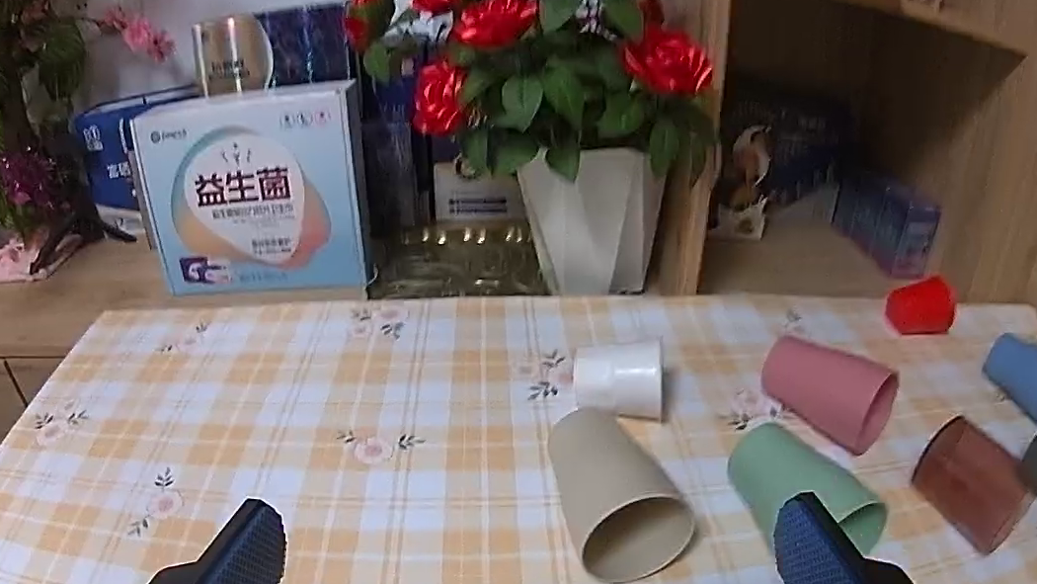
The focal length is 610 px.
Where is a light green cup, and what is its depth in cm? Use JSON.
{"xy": [774, 464], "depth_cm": 35.8}
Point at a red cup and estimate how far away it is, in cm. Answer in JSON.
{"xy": [917, 308], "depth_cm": 56.7}
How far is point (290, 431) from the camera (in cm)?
45.4
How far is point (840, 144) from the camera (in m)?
0.835
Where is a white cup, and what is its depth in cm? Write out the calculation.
Position in the image: (620, 379)
Edge pixels: (574, 379), (663, 379)
Size in pixels = 663 - 574 = 89 px
Real size ≈ 6.7 cm
Distance = focal length · real size / size in pixels = 610 · 6.7 / 89 = 45.9 cm
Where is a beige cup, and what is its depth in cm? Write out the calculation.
Position in the image: (604, 482)
Edge pixels: (566, 524), (656, 464)
Size in pixels = √((656 - 566)² + (524 - 464)²) = 108 px
Real size ≈ 6.2 cm
Distance = focal length · real size / size in pixels = 610 · 6.2 / 108 = 35.0 cm
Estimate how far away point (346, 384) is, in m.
0.508
